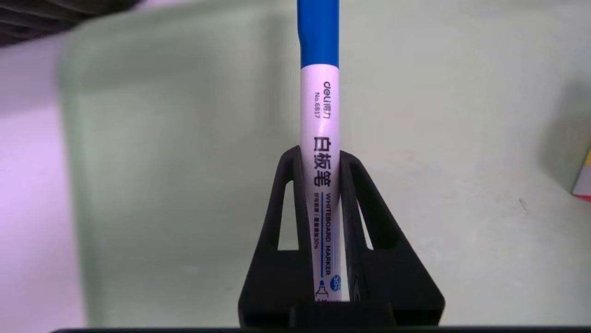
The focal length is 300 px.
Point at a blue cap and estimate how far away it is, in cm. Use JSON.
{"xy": [316, 50], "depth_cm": 12.0}
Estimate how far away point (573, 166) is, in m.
0.17
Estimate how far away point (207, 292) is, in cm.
18.8
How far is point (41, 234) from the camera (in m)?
0.20
